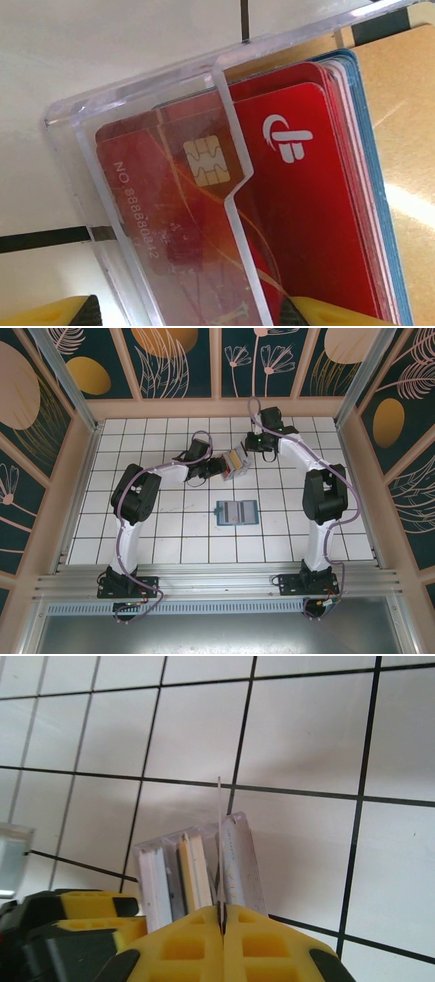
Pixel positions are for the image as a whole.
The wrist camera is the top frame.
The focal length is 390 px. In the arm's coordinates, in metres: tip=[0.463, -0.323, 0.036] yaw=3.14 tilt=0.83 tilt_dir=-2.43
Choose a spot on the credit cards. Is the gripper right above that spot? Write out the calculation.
Credit cards: at (308, 201)
Going straight down, the gripper lands at: (189, 314)
Offset right in the image ≈ 0.009 m
Offset up in the image ≈ 0.028 m
Image right, in the arm's axes = (cos(yaw), sin(yaw)) = (cos(3.14), sin(3.14)) = (-1.000, 0.002)
Image up, in the arm's axes = (-sin(yaw), cos(yaw)) = (-0.002, -1.000)
Move = offset right · image right + offset up · image up = 0.009 · (-1.000, 0.002) + 0.028 · (-0.002, -1.000) = (-0.009, -0.028) m
Target = tip + move = (0.463, -0.323) + (-0.009, -0.028) = (0.454, -0.351) m
Length of the move = √((-0.009)² + (-0.028)²) = 0.029 m
Lined up (within 0.02 m)? 0.029 ≥ 0.02, so no
